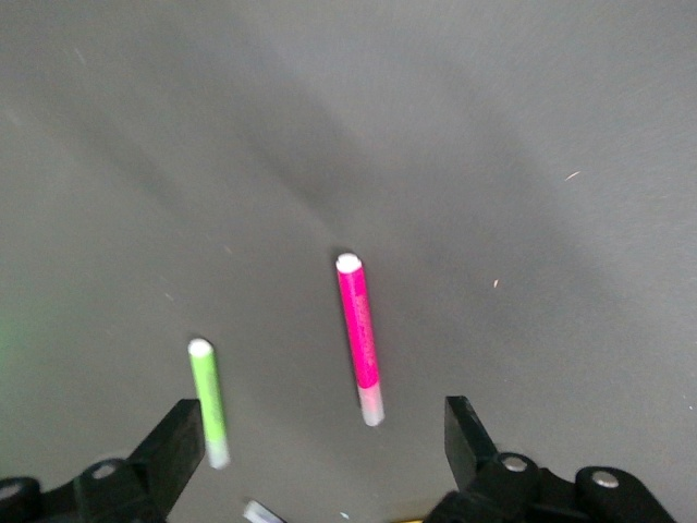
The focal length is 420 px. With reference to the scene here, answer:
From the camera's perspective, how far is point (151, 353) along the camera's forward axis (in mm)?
339

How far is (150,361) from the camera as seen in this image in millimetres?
343

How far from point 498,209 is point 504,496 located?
6.56 inches

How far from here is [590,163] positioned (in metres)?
0.211

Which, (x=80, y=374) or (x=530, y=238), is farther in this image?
(x=80, y=374)

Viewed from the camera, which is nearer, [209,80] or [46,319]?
[209,80]

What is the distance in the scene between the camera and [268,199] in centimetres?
25.7

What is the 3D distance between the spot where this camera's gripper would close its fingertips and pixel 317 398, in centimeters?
16.4

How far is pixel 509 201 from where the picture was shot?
0.746 feet

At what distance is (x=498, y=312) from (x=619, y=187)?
0.094 m

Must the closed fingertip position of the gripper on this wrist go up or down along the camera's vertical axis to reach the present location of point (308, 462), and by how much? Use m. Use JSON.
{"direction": "down", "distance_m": 0.105}

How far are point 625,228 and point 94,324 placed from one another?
37.8cm

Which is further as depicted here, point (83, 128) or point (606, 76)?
point (83, 128)

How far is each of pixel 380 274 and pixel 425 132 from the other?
3.50 inches

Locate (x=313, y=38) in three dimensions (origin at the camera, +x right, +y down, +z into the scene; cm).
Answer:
(-2.0, -11.5, 21.2)

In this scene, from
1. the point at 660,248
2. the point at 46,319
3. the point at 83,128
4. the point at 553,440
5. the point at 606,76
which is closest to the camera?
the point at 606,76

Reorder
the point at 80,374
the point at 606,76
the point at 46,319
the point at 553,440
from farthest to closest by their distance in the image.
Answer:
the point at 80,374, the point at 46,319, the point at 553,440, the point at 606,76

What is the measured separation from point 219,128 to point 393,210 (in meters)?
0.112

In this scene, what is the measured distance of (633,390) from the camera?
26.3cm

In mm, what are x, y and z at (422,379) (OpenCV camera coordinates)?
(49, 79, 294)

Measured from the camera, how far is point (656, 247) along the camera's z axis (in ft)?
0.729

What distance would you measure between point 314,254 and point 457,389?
136 millimetres

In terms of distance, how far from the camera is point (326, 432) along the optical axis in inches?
13.30

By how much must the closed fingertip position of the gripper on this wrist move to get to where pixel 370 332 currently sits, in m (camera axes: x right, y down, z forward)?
(0.023, -0.019, 0.110)

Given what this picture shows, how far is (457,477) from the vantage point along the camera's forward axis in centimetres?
13.5

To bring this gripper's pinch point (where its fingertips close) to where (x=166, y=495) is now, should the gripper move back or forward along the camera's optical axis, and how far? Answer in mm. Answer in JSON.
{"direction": "back", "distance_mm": 43}

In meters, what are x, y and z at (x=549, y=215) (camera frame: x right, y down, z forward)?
(0.106, -0.027, 0.226)
